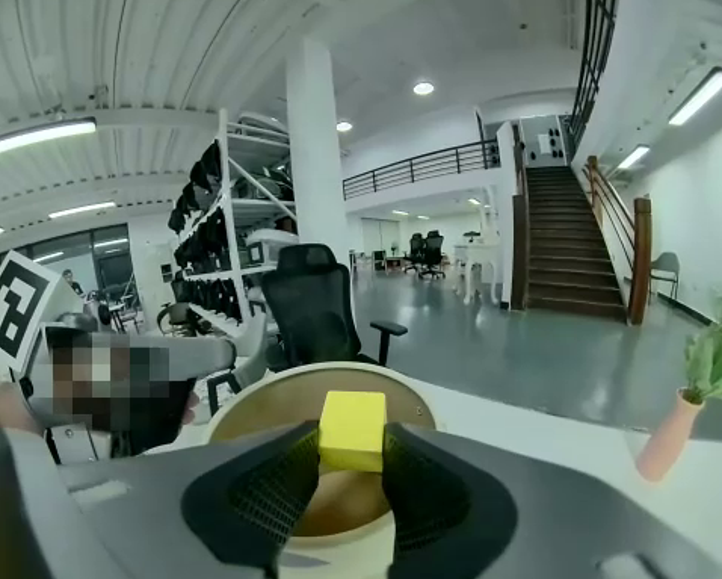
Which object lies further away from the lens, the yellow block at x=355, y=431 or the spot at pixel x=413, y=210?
spot at pixel x=413, y=210
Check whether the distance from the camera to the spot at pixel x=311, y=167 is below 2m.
Yes
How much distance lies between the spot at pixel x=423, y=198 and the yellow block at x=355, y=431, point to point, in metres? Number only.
6.28
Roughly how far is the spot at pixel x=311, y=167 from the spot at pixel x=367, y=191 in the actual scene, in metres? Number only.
5.80
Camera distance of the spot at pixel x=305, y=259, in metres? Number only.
1.24
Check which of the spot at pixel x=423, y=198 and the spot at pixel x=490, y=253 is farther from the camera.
spot at pixel x=423, y=198
